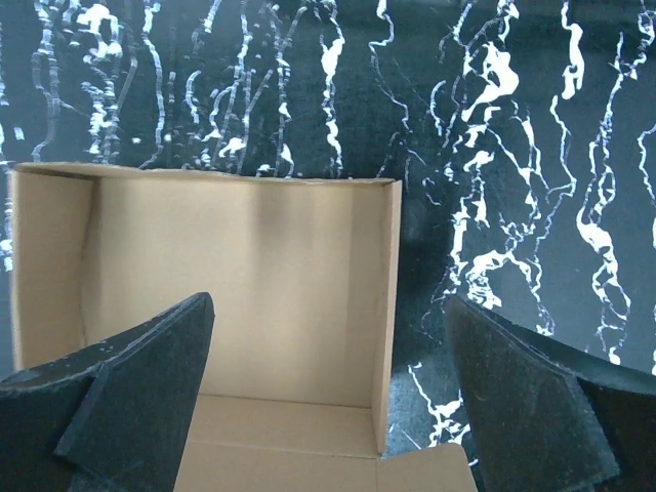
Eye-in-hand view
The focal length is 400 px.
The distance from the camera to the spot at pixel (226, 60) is 0.311 m.
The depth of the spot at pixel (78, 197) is 0.313 m.
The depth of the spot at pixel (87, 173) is 0.305 m.
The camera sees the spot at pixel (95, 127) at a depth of 0.324 m.
